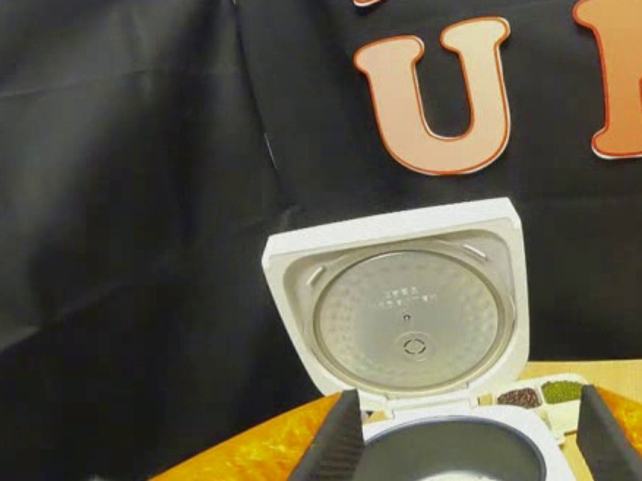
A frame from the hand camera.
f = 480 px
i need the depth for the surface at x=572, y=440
The distance between the camera and the surface at x=572, y=440 comes out to 53 cm.
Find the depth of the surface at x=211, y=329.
The estimated depth of the surface at x=211, y=329 from the camera is 92 cm.
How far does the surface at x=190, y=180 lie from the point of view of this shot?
From the lens, the surface at x=190, y=180 is about 92 cm away.
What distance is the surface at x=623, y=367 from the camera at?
From the viewpoint of this photo, the surface at x=623, y=367 is 65 cm away.
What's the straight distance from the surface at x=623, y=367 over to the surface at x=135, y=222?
Measured in 3D, the distance from the surface at x=623, y=367 to the surface at x=135, y=222 is 91 cm.
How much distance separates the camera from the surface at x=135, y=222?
The distance between the camera and the surface at x=135, y=222 comes out to 81 cm.
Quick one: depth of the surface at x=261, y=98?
The surface at x=261, y=98 has a depth from the camera of 109 cm.
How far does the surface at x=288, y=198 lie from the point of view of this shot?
The depth of the surface at x=288, y=198 is 114 cm.
